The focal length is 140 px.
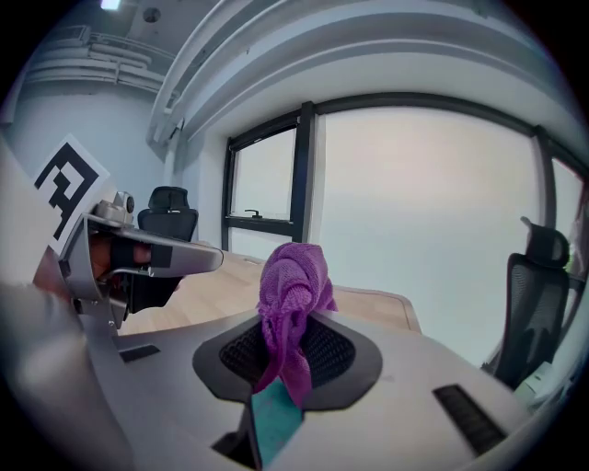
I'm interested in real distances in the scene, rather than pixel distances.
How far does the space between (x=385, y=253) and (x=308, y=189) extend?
583 mm

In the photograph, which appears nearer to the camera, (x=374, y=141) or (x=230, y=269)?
(x=230, y=269)

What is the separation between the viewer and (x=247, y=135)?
1.074 meters

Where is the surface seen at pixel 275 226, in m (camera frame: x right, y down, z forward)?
(-0.126, -0.088, 1.006)

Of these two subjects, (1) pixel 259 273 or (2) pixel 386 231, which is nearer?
(1) pixel 259 273

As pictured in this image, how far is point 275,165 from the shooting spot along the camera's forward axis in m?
1.004

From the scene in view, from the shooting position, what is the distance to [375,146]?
2.110 ft

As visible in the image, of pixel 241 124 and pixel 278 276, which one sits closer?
pixel 278 276

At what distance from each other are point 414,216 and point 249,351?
862 millimetres

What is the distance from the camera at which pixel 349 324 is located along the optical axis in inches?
2.79

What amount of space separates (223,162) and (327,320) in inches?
61.65

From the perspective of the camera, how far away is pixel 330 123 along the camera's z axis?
29.68 inches

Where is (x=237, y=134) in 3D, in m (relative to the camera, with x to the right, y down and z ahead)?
(-0.543, -1.031, 1.134)

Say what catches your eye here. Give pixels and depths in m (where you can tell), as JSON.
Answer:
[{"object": "cloth", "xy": [292, 293], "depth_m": 0.087}, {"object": "book", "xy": [274, 421]}]

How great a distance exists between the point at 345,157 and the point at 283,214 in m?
0.573

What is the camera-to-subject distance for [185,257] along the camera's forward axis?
0.097 meters

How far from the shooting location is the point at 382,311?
323 millimetres

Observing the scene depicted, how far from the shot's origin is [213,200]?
3.964 ft
